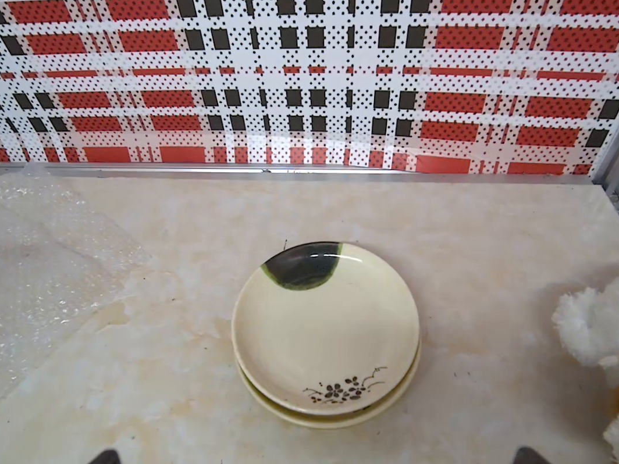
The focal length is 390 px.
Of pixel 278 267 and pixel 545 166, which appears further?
pixel 545 166

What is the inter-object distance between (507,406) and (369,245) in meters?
0.190

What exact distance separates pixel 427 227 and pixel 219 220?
23.9cm

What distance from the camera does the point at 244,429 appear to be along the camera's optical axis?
0.290 m

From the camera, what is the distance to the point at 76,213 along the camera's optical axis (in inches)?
18.47

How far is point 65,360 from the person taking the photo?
33.7 cm

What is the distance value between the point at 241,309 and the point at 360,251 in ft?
0.405

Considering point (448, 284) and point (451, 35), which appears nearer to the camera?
point (448, 284)

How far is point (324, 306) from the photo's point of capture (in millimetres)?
354

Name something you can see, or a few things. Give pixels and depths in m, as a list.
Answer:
- dinner plates [324,332]: 0.335 m

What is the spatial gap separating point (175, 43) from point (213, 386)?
0.367 meters

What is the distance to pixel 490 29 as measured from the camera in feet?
1.382

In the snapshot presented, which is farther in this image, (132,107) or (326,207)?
(132,107)

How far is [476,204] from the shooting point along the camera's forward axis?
464 mm

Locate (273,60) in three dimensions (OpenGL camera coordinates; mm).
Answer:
(-43, 186, -469)

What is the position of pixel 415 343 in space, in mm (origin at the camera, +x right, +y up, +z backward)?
(85, -84, -310)

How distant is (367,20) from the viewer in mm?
430

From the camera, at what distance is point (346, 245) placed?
15.05 inches
